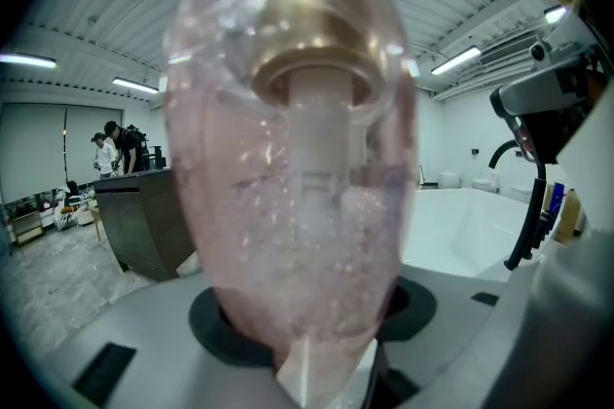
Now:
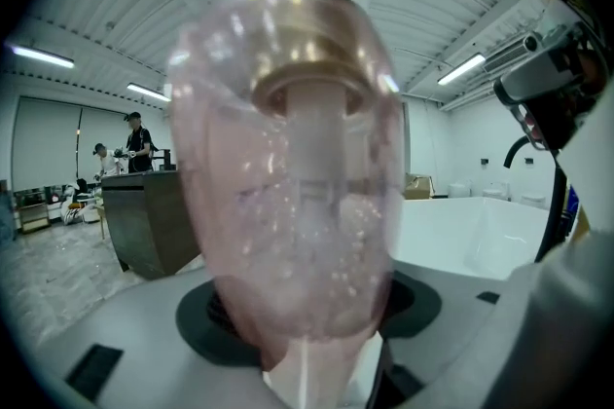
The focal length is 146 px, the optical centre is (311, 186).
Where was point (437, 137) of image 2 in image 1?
[428, 126]
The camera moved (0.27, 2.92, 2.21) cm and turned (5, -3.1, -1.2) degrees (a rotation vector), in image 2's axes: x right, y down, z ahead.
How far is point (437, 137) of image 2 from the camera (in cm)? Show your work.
In image 1: (428, 126)
Lens distortion: too large to triangulate
Depth ≈ 305.6 cm
